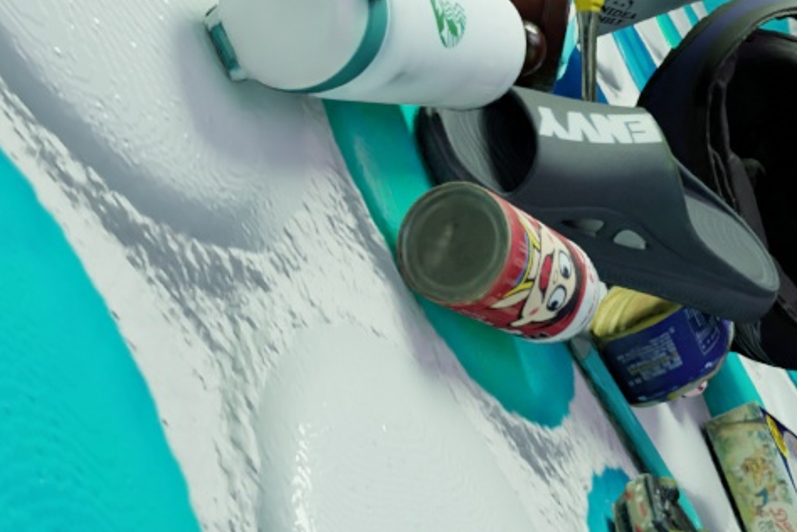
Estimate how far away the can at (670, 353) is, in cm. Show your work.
Opposite edges: (590, 333), (732, 333)
Actual span ≈ 8.7 cm
Span in the image = 732 - 590 = 142 px
Focal length ≈ 1540 px
Distance from the camera = focal length · actual span / span in the image = 1540 · 8.7 / 142 = 94.4 cm
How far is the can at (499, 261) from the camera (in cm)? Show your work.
Opposite edges: (403, 218), (594, 313)
Actual span ≈ 9.8 cm
Span in the image = √((594 - 403)² + (313 - 218)²) = 213 px
Distance from the camera = focal length · actual span / span in the image = 1540 · 9.8 / 213 = 70.9 cm
